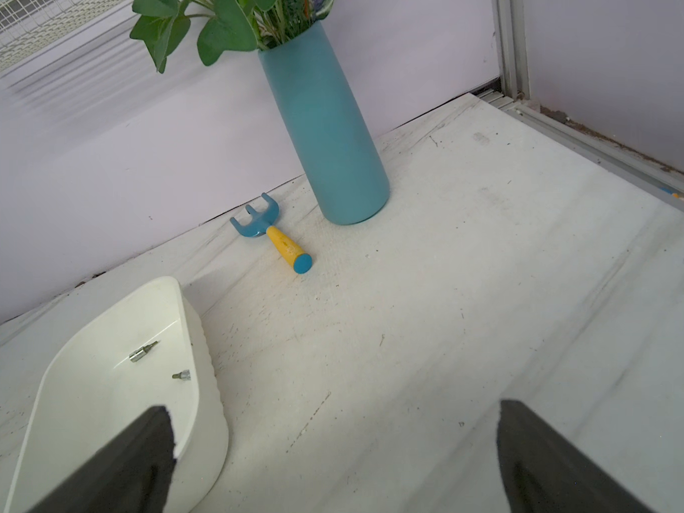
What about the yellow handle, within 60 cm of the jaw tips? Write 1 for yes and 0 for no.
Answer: 1
